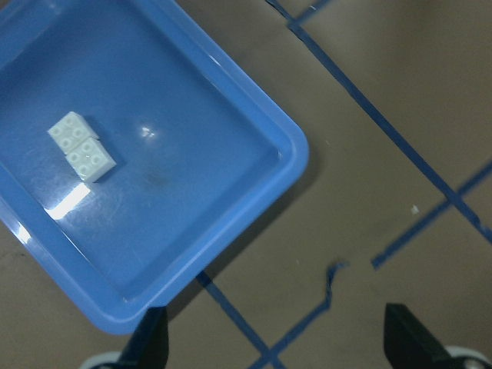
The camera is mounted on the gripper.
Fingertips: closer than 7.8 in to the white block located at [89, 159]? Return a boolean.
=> False
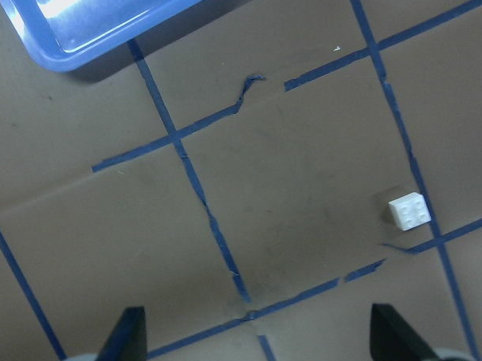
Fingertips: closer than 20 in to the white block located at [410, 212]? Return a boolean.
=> True
